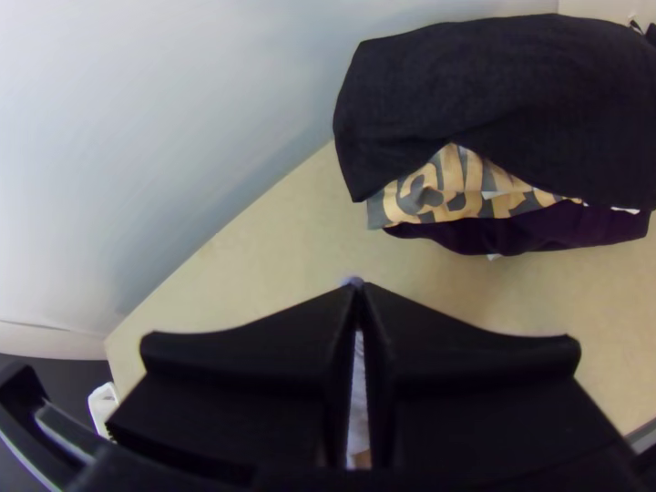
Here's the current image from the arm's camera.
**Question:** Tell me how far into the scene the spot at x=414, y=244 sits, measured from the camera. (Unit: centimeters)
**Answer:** 36 centimeters

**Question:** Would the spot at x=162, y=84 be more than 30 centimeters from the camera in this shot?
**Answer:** yes

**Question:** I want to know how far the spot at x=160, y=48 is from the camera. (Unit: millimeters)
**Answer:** 307 millimeters

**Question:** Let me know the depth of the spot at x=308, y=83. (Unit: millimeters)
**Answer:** 467 millimeters

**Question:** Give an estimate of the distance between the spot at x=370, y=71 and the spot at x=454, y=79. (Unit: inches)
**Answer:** 4 inches

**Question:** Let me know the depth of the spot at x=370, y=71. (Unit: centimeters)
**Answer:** 27 centimeters

